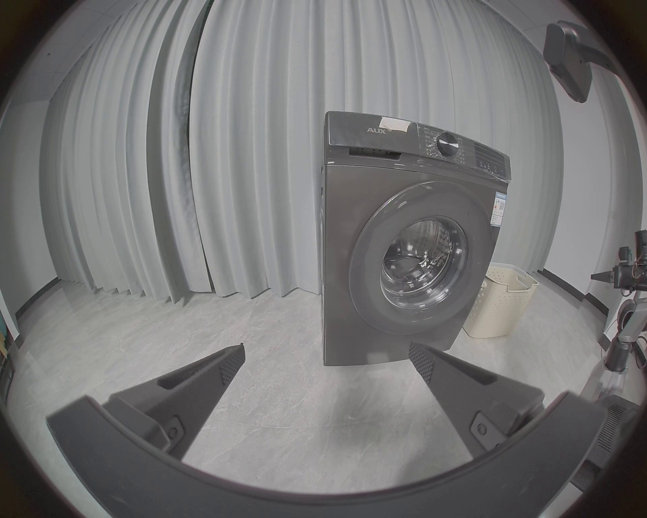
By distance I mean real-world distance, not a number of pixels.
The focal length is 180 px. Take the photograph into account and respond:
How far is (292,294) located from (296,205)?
1.855ft

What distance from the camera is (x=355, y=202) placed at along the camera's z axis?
387 millimetres

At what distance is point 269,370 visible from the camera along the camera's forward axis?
0.625 m

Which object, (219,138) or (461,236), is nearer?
(461,236)

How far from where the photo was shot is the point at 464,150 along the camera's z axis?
326 mm

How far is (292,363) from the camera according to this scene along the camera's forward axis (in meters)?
0.661

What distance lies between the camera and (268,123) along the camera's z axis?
685mm

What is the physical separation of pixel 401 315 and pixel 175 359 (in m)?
0.995

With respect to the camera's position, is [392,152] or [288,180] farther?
[288,180]

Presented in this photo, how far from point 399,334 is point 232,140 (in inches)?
44.27

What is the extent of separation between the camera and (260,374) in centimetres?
60.3

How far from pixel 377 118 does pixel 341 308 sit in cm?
50.1

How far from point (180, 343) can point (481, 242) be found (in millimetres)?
1343

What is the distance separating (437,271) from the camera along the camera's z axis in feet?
1.880

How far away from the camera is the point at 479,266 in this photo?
0.471m

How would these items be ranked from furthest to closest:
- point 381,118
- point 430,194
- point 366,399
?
point 366,399 > point 430,194 > point 381,118

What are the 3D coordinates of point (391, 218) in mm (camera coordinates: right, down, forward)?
(172, -99, 405)

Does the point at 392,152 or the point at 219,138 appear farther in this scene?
the point at 219,138

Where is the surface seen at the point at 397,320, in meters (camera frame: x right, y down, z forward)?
(0.254, 0.207, 0.539)

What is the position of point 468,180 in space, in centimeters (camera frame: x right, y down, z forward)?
(39.4, -20.9, 35.6)

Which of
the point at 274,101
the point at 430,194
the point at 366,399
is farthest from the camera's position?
the point at 274,101

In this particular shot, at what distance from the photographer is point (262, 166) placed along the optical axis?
2.594 feet

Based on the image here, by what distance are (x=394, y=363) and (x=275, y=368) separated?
500 millimetres
